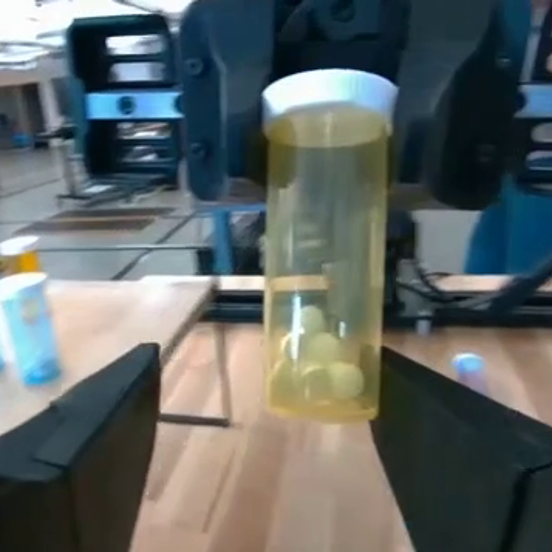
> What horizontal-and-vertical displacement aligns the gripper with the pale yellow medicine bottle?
0.4 inches right, then 1.1 inches up
